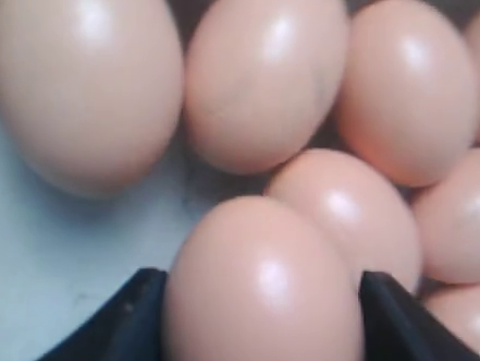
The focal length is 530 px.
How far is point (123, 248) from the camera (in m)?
0.168
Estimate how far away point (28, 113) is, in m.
0.119
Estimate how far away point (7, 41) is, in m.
0.114
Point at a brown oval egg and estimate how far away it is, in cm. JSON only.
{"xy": [263, 335], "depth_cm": 9.4}
